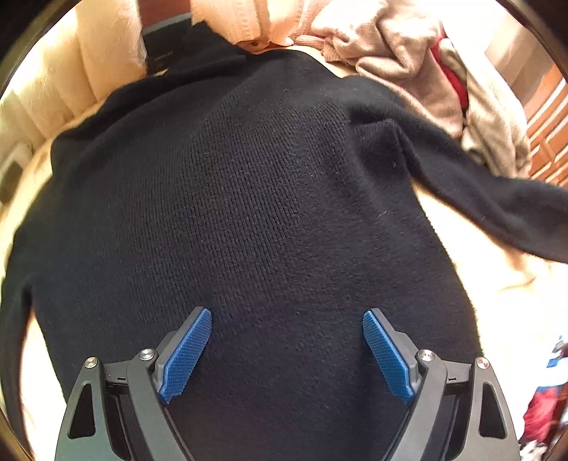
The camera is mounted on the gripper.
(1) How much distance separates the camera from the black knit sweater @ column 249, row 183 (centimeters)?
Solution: 14.7 cm.
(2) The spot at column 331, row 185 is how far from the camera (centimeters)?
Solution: 15.4 cm.
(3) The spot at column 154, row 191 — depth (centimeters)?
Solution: 13.9 cm.
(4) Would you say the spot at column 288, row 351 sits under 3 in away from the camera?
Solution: No.
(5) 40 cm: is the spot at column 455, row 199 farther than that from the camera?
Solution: No.
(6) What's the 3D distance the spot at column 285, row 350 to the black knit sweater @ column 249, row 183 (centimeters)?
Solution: 11.4 cm.
